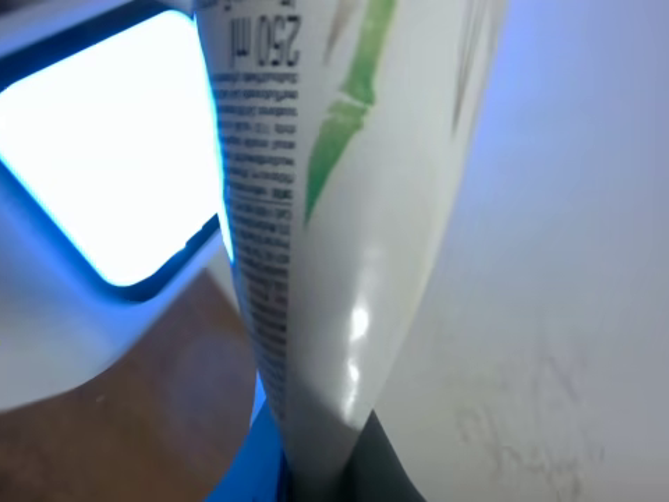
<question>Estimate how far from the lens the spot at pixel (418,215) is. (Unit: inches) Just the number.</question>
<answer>2.7</answer>
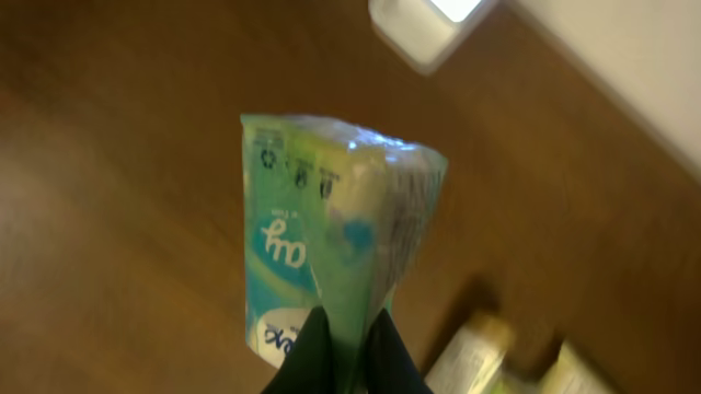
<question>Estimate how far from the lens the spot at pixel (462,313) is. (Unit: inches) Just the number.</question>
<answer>15.4</answer>
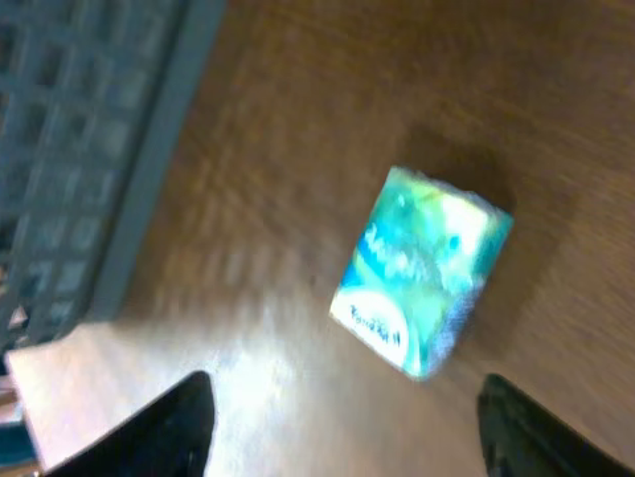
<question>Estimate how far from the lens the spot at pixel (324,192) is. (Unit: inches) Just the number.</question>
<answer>9.9</answer>
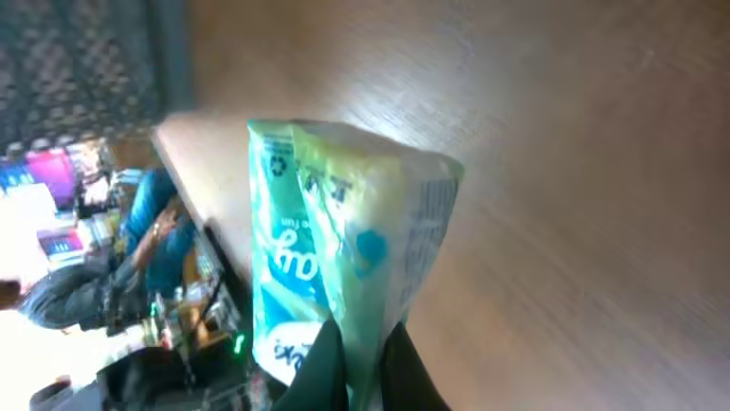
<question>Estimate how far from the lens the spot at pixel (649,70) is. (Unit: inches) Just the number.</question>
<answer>4.1</answer>
